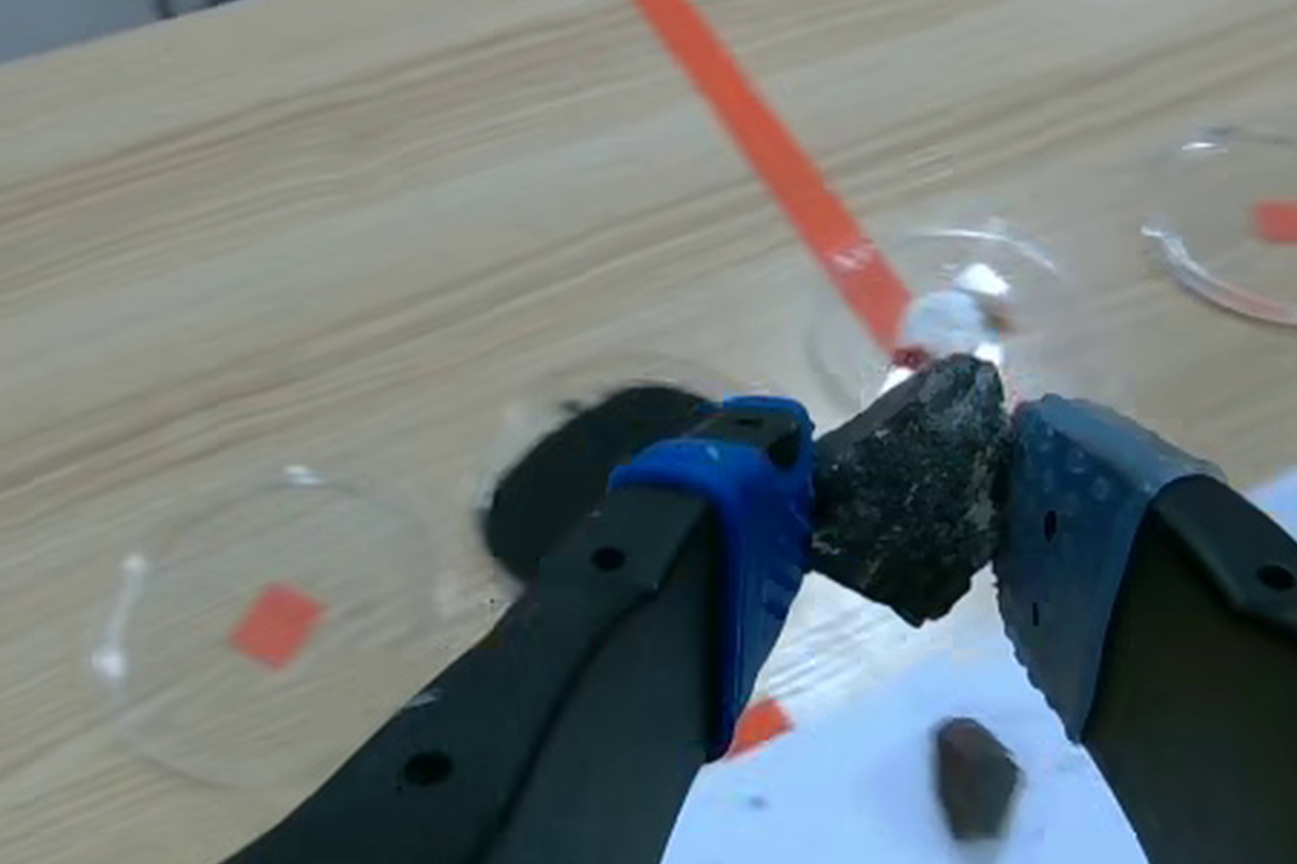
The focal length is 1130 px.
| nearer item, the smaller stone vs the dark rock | dark rock |
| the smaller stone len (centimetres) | 2.9 |
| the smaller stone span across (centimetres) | 2.0 |
